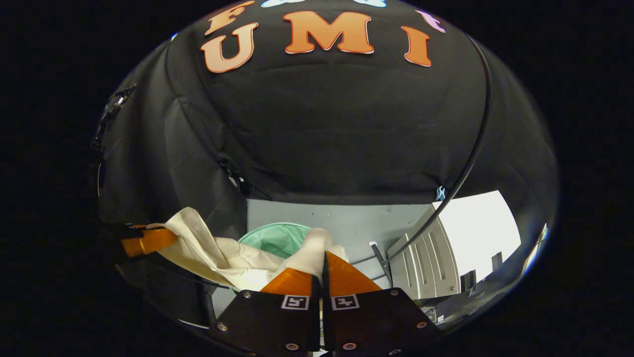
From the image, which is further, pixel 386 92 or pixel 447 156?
pixel 447 156

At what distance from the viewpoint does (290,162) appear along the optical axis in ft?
2.833

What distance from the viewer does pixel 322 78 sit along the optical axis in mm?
529

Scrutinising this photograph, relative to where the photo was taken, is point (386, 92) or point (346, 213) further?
point (346, 213)

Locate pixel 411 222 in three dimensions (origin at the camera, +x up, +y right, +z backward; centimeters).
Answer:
(-32.1, 65.5, -94.2)

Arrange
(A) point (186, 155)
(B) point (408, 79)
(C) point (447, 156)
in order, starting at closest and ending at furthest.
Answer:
(B) point (408, 79), (A) point (186, 155), (C) point (447, 156)

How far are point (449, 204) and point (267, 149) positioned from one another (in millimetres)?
891

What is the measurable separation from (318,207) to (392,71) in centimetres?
103.0

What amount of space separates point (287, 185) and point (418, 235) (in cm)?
79.5

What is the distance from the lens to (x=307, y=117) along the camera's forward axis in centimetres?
67.2

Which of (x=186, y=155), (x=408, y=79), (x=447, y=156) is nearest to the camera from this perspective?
(x=408, y=79)

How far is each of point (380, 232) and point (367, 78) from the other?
3.208ft

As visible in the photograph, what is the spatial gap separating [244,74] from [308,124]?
1.406ft

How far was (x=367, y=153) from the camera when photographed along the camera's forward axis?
793 mm

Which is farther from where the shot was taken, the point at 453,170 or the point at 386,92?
the point at 453,170

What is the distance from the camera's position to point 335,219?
3.366 ft

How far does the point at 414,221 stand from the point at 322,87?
1.088 metres

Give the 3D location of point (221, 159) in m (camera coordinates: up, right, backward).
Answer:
(0.156, -0.586, -0.834)

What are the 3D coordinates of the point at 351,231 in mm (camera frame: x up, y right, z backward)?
(-356, 217, -952)

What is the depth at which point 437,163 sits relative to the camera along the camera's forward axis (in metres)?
0.796

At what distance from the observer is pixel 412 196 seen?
1012 millimetres

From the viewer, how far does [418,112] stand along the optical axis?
588 mm

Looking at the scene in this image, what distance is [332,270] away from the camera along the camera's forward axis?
0.101 meters
